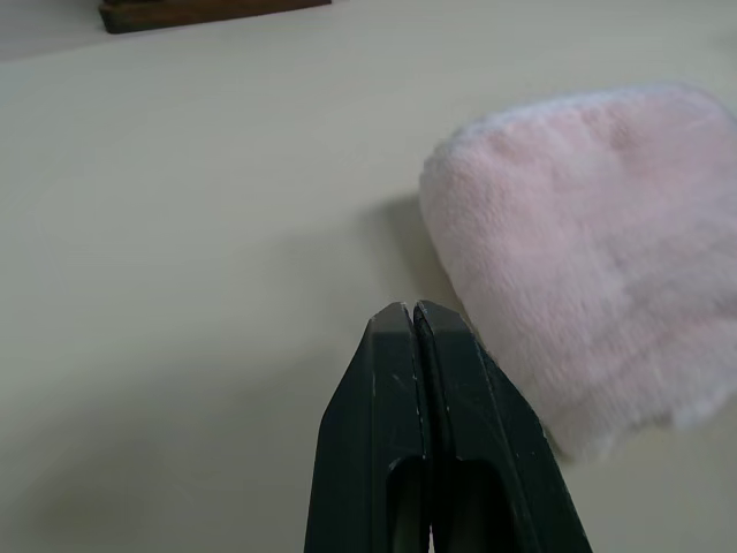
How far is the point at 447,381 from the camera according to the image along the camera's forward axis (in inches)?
2.67

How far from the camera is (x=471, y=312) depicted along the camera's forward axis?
13.1 cm

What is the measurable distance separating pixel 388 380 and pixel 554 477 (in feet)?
0.08

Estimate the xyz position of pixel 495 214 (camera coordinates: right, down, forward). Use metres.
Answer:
(0.037, -0.019, 0.134)

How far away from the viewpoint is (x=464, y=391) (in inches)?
2.62

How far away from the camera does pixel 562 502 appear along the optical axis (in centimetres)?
5.6

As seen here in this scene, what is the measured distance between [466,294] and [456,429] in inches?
2.95

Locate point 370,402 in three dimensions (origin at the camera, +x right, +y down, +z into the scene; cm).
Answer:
(0.0, 1.8, 6.4)

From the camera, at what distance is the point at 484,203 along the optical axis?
0.14 m

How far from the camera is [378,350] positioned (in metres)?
0.07

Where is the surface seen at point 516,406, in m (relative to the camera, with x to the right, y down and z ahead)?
(0.021, 0.019, 0.066)

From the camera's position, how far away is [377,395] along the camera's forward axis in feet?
0.21

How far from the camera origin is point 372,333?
7.8 cm

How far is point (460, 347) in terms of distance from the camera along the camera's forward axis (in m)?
0.07
